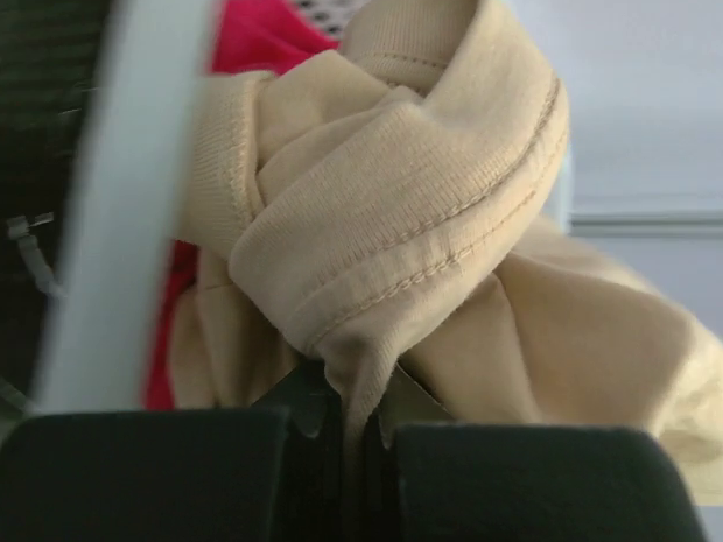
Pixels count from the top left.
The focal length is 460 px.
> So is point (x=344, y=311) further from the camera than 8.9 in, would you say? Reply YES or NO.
NO
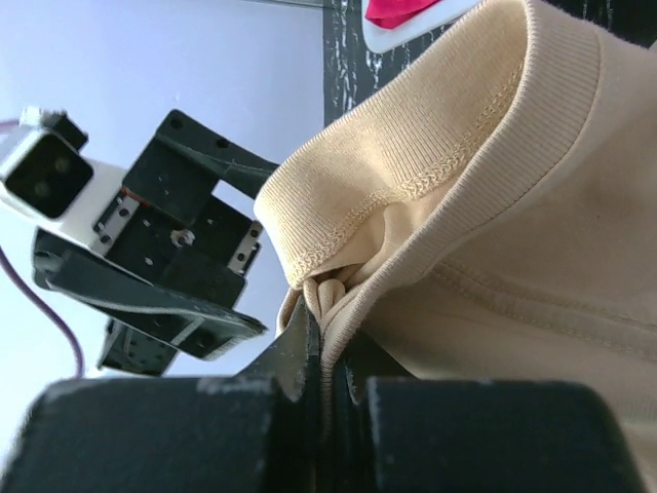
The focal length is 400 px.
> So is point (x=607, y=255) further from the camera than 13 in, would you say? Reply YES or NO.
NO
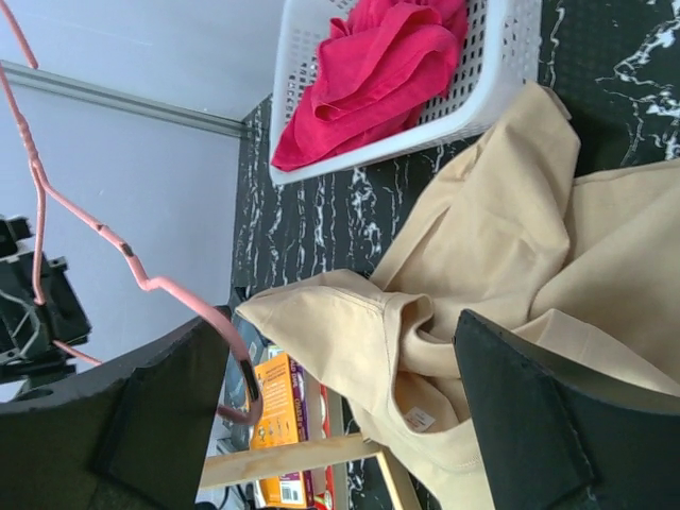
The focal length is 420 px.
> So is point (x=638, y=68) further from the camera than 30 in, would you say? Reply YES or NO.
NO
